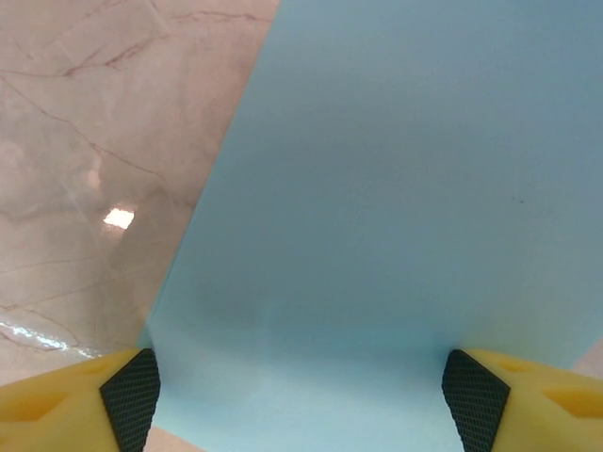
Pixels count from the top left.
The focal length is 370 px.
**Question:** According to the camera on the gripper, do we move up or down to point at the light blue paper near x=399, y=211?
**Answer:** Up.

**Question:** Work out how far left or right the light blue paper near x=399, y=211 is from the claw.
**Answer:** Right by 0.8 inches.

